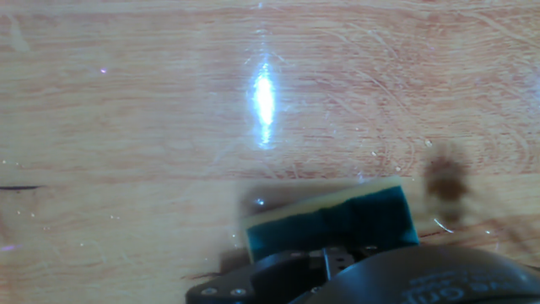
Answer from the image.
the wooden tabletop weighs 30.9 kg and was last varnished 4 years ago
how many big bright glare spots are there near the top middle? just one
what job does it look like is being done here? wiping the table with a sponge
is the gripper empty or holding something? holding something
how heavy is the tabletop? 30.9 kg
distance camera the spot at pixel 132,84 22.9 cm
